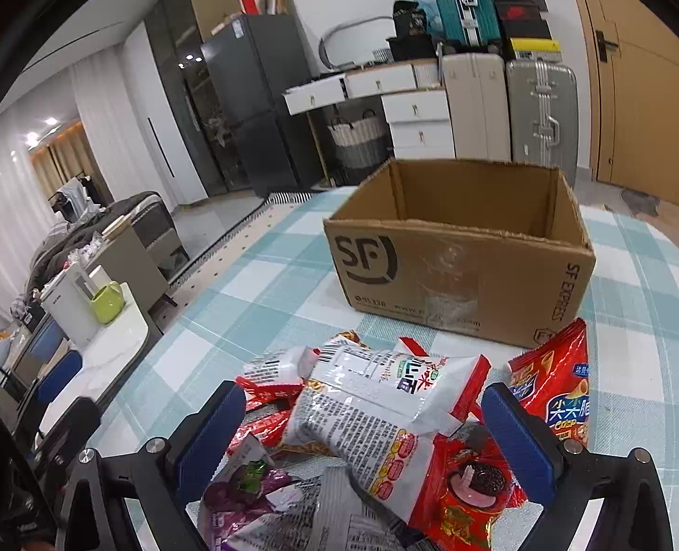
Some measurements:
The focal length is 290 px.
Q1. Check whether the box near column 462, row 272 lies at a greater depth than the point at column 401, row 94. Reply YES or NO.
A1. NO

